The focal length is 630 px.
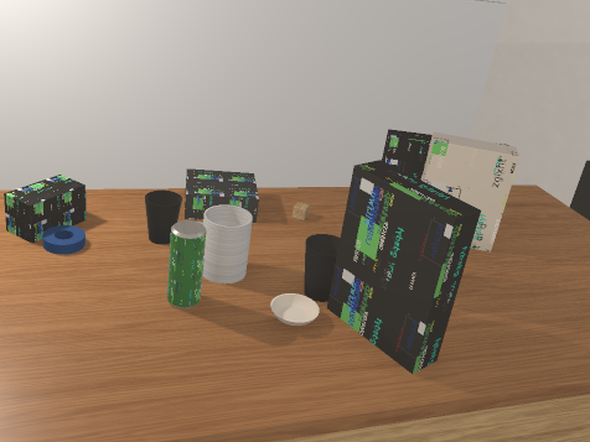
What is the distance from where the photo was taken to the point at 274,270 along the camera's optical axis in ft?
3.73

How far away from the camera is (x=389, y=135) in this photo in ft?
4.40

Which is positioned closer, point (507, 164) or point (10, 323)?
point (10, 323)

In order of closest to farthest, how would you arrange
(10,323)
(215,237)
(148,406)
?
(148,406), (10,323), (215,237)

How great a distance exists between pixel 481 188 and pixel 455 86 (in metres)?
0.73

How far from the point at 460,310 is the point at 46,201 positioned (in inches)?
29.41

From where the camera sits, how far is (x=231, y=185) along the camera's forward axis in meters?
1.30

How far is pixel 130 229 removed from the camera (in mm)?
1197

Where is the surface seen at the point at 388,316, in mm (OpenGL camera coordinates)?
(140, -142, -946)

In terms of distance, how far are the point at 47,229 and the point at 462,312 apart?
744mm

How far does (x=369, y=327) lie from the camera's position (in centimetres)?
98.2

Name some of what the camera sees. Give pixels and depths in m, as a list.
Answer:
- cup (161, 214): 1.127 m
- can (186, 264): 0.958 m
- box (45, 207): 1.103 m
- bowl (294, 308): 1.033 m

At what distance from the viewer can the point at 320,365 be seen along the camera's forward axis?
0.92m

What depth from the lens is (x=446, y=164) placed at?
1249 millimetres

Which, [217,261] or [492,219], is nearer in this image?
[217,261]

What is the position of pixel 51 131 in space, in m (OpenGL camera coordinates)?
(-0.614, 0.225, -1.587)

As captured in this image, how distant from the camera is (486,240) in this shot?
130.6 cm

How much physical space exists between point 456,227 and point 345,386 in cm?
27.3
